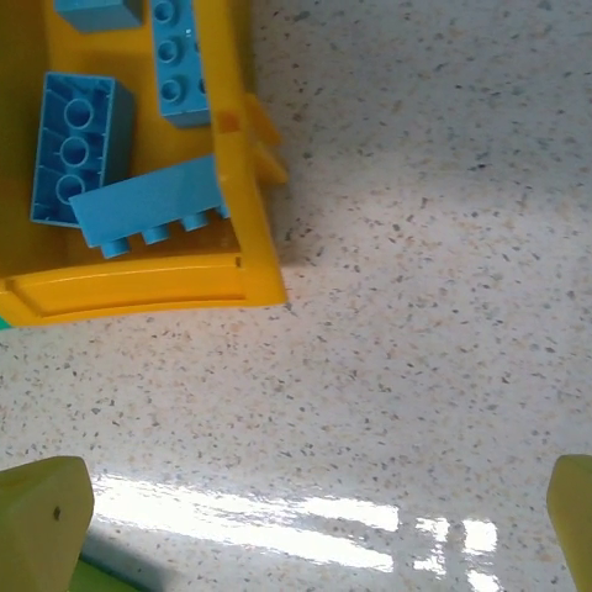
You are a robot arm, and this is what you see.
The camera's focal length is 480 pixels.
Operator: Judging by the picture, is the blue lego at (176, 49) right of the gripper or left of it?
[a] left [b] right
Robot: [a] left
Operator: In the camera view, which horizontal direction from the gripper is the studs-up blue brick at (83, 154) in?
[a] left [b] right
Robot: [a] left
Operator: Does the studs-up blue brick at (83, 154) need to move down or up in the image so that it reaches the blue lego at (176, 49)?
[a] down [b] up
Robot: [b] up
